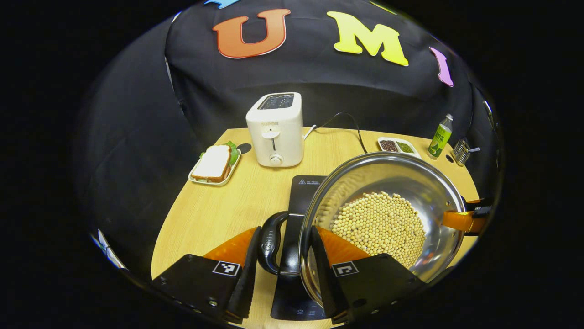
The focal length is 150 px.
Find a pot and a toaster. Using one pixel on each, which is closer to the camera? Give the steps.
Pot: pixel (390, 172), depth ≈ 19.8 cm
Toaster: pixel (274, 114), depth ≈ 28.1 cm
Comparison: 19.8 < 28.1
Answer: pot
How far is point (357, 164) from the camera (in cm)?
18.9
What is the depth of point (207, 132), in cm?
63.4
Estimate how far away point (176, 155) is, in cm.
52.0
